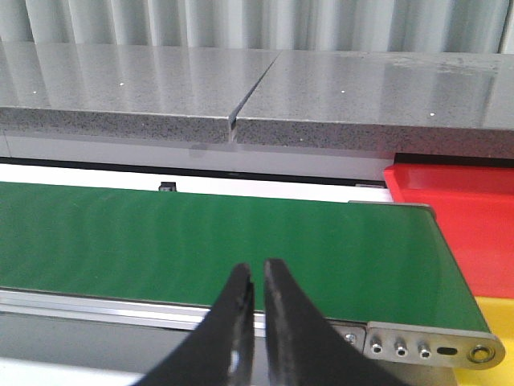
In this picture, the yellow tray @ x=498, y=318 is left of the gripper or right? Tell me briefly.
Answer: Right, that's it.
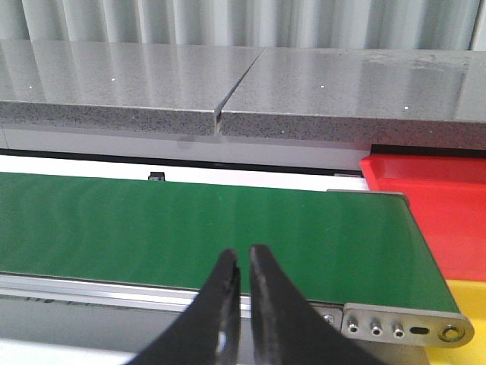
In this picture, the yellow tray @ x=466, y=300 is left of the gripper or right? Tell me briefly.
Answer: Right, that's it.
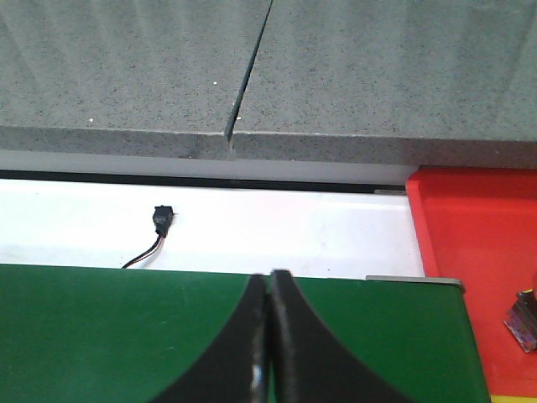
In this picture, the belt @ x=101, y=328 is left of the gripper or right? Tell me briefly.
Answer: Left, that's it.
